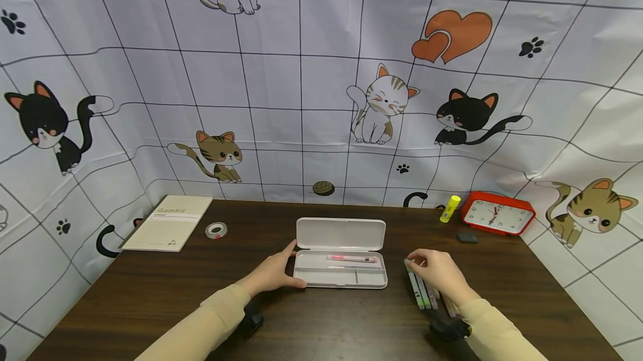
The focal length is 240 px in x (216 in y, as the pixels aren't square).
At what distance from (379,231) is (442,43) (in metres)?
0.431

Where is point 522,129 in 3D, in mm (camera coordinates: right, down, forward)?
(414, -119, 508)

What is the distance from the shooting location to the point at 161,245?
58.1cm

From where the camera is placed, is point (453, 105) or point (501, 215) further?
point (501, 215)

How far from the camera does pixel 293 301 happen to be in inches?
19.15

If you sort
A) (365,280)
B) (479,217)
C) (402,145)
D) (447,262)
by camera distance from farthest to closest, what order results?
(479,217) > (402,145) > (365,280) > (447,262)

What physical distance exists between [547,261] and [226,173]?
2.738ft

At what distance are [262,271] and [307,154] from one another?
1.066 ft

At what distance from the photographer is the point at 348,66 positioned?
49.6cm

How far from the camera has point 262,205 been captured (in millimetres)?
713

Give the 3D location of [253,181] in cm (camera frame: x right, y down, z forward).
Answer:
(-20.1, 0.3, 68.1)

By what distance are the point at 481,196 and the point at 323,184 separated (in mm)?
422

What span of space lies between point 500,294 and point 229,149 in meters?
0.704

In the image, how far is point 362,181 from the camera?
0.674m

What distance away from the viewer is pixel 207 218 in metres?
0.659

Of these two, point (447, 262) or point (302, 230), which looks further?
point (302, 230)

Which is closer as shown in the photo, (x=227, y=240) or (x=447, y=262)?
(x=447, y=262)

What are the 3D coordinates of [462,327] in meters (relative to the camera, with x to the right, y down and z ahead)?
(0.220, 0.262, 0.387)

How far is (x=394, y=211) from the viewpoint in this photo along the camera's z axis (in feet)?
2.403

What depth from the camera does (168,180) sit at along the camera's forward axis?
2.281 feet

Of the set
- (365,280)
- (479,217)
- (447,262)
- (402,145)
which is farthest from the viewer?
(479,217)

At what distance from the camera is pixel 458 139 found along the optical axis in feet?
1.950

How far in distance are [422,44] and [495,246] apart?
0.548 m
